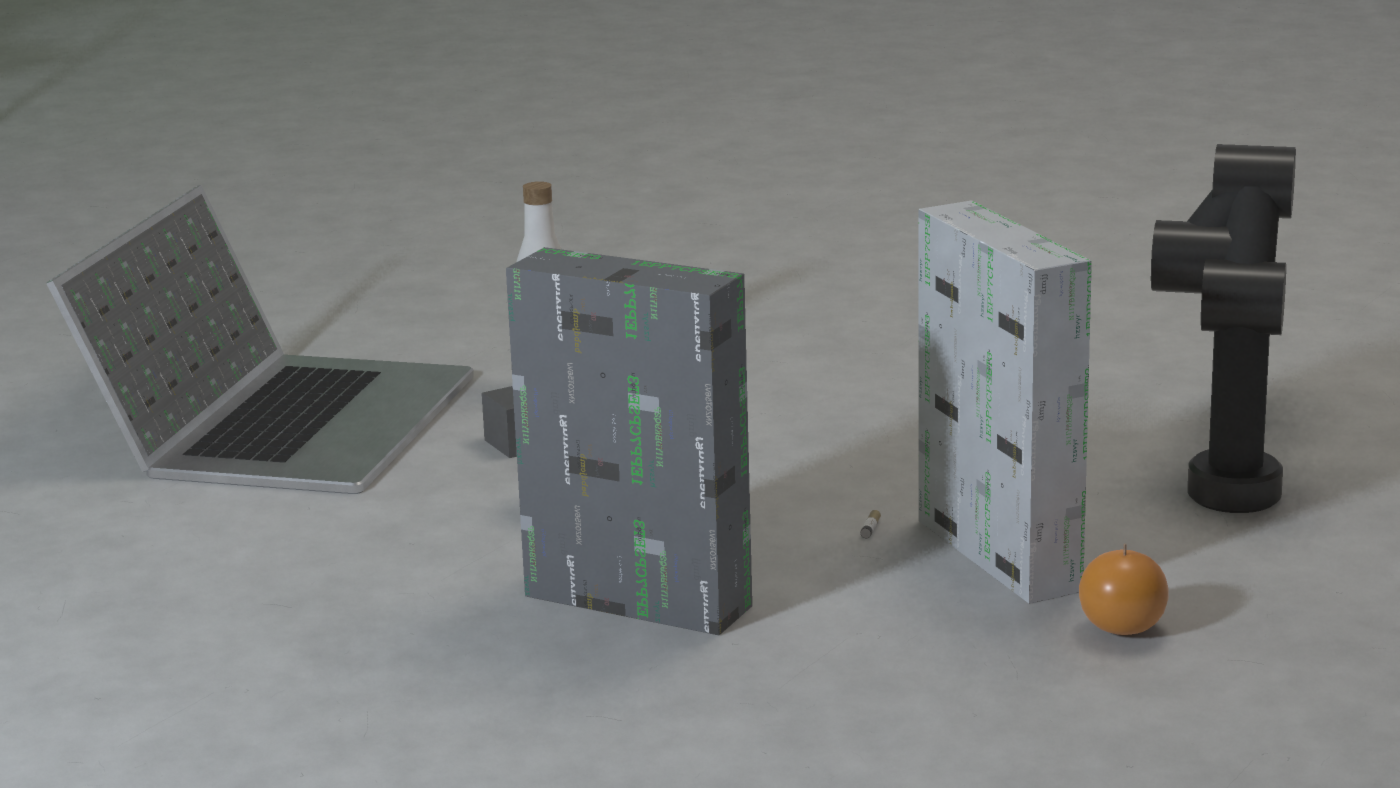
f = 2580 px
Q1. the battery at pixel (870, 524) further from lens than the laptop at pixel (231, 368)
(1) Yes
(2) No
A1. 2

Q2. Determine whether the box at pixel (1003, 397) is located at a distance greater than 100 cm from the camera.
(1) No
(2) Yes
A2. 2

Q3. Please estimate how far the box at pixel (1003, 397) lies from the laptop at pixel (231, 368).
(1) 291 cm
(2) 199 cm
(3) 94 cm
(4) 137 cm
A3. 3

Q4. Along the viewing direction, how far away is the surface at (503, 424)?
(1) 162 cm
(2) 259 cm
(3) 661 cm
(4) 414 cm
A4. 2

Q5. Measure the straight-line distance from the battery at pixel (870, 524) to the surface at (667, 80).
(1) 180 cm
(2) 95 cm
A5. 1

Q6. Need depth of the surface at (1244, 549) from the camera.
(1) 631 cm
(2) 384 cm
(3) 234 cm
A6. 3

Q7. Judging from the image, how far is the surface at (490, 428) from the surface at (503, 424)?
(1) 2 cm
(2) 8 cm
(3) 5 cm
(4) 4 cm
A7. 4

